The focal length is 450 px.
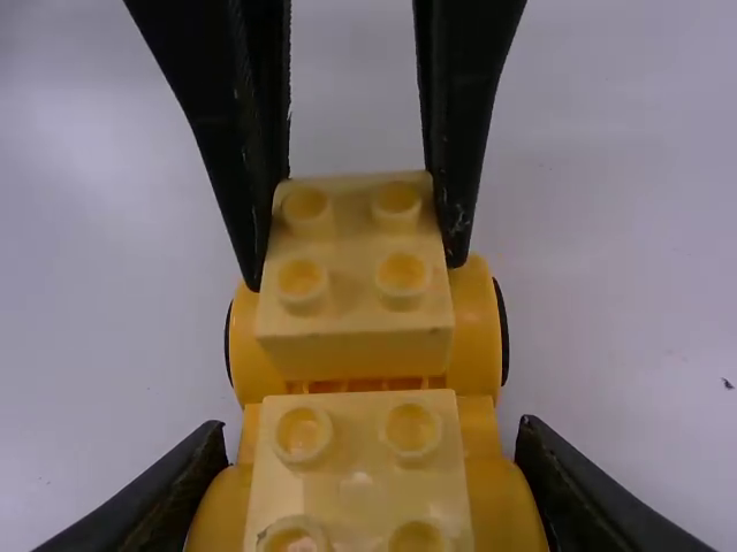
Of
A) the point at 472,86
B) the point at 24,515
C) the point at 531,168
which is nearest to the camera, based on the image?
the point at 472,86

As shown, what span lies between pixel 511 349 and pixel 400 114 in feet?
0.36

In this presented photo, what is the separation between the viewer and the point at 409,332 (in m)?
0.07

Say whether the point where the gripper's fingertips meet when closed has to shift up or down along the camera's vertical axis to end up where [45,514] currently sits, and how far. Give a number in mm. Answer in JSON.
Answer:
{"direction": "down", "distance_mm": 19}

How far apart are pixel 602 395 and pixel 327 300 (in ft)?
0.25

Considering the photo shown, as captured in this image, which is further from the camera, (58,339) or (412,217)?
(58,339)

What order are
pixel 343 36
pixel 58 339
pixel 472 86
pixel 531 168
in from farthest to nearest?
pixel 343 36, pixel 531 168, pixel 58 339, pixel 472 86

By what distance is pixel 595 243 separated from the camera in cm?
13.5

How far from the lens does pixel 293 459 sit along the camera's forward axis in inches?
2.53

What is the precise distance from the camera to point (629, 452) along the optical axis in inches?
3.95

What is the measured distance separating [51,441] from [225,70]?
10.6 cm

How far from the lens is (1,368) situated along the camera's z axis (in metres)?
0.13

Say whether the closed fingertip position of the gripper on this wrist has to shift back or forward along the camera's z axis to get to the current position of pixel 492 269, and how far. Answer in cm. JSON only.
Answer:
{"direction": "forward", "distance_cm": 3.8}

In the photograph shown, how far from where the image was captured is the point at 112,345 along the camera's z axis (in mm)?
129

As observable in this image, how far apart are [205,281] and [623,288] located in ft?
0.40

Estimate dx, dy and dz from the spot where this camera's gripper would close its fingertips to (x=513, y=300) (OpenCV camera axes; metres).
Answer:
(0.039, -0.029, 0.031)

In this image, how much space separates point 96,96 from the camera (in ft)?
0.69

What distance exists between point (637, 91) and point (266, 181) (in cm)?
16.8

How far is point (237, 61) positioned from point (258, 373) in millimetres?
53

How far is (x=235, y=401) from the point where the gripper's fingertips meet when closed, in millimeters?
41

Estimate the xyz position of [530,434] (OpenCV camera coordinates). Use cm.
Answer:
(2.9, 2.8, 8.2)

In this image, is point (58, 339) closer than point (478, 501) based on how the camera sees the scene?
No

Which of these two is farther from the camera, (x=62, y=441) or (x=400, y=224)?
(x=62, y=441)

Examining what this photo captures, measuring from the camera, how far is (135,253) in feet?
0.49

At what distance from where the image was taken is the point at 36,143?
19.2 cm

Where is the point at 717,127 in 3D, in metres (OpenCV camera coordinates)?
(0.126, -0.056, 0.162)

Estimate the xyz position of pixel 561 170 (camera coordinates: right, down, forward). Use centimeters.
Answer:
(6.6, -3.8, 15.5)
